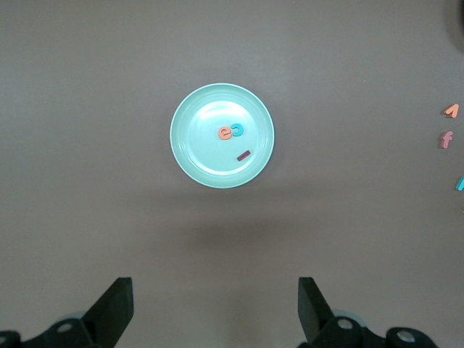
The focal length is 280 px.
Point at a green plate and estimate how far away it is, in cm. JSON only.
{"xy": [199, 156], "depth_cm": 55.9}
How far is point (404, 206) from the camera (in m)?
0.58
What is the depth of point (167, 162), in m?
0.57
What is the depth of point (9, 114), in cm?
55.3
